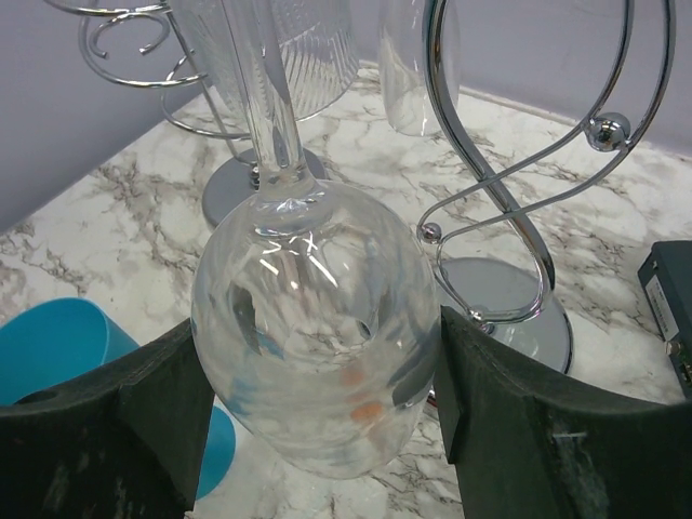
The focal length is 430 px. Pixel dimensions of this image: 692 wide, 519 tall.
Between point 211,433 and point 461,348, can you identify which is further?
point 211,433

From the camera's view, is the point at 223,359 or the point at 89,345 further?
the point at 89,345

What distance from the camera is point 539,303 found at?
10.03 inches

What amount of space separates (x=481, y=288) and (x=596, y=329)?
9.6 cm

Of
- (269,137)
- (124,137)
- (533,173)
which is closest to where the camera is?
(269,137)

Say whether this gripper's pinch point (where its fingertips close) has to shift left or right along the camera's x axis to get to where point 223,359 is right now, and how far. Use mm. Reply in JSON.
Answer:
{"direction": "left", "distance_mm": 26}

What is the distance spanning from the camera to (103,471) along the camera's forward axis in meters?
0.072

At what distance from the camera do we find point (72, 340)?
0.241 meters

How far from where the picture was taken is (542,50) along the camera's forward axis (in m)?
0.469

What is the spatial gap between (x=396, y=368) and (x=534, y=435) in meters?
0.049

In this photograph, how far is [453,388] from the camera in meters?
0.126

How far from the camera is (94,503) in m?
0.071

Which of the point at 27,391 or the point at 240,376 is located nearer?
the point at 240,376

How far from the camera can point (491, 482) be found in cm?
9.2

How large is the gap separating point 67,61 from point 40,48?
0.031m

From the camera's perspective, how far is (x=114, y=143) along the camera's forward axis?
633 mm

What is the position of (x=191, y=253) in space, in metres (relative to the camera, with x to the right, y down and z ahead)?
(-0.170, -0.010, 0.457)

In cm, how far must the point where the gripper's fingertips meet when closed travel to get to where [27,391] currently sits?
19.8

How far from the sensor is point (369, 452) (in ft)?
0.424

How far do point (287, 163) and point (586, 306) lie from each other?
335 mm

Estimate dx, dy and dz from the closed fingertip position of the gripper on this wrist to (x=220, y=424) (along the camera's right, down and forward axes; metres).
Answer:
(-0.098, 0.110, 0.188)

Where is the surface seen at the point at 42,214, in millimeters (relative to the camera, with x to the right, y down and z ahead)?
(-395, -62, 539)

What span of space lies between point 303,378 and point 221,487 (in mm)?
263

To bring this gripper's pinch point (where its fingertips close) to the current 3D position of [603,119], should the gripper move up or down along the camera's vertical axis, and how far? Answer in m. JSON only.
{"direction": "up", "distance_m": 0.071}

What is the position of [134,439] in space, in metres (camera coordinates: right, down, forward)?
(-0.042, 0.035, 0.082)

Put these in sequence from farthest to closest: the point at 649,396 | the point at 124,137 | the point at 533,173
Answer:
the point at 124,137
the point at 533,173
the point at 649,396

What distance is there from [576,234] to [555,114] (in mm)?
185
